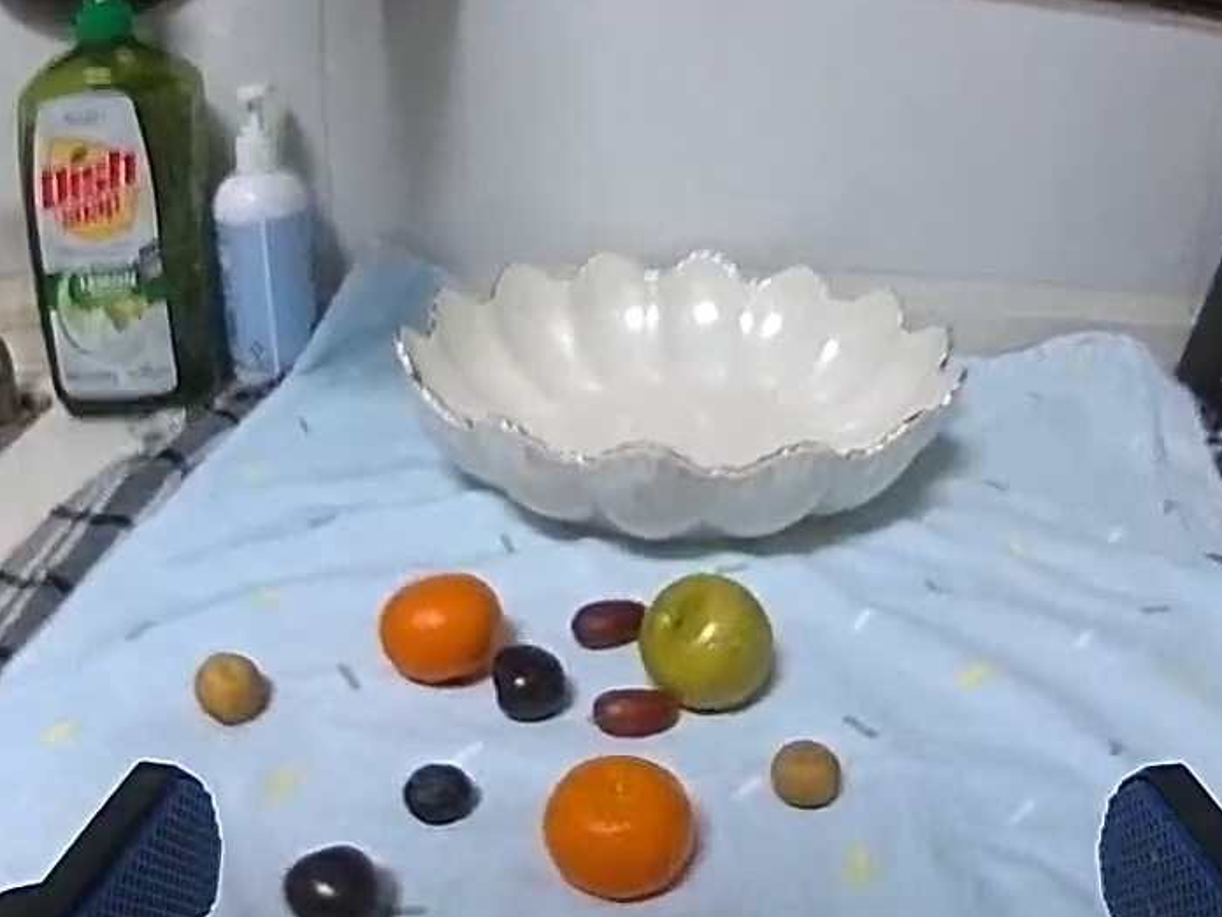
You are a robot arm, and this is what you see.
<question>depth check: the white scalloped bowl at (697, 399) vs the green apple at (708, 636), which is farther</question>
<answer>white scalloped bowl</answer>
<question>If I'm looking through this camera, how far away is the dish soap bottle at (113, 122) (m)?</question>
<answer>0.523</answer>
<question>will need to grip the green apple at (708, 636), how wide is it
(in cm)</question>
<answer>4.9</answer>
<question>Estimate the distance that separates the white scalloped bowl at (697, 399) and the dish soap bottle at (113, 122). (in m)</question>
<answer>0.370</answer>
